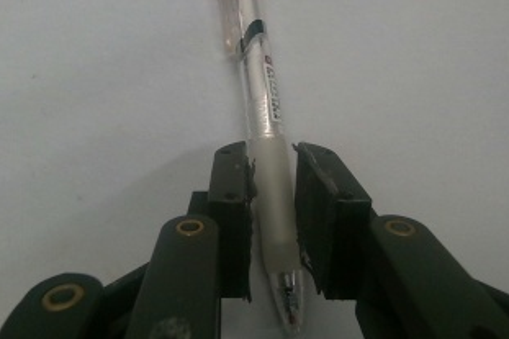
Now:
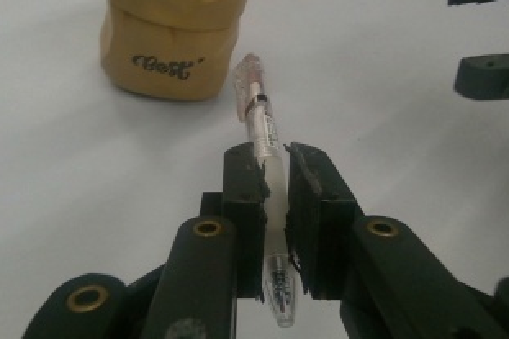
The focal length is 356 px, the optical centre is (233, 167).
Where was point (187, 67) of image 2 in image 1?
out of view
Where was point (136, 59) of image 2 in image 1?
out of view
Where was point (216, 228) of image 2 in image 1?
on the gripper
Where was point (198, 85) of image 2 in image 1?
out of view
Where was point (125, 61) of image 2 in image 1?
out of view
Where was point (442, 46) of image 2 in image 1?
out of view
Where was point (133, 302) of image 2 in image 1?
on the gripper
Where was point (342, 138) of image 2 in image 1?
out of view
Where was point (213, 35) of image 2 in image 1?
out of view
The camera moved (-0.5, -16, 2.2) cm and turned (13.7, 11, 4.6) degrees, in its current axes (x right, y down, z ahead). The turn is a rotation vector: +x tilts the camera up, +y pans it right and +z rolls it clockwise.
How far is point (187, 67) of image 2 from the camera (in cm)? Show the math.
In image 1: out of view, so can't triangulate
Depth ≈ 20.0 cm
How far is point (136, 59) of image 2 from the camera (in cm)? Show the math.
In image 1: out of view, so can't triangulate
Depth ≈ 19.6 cm
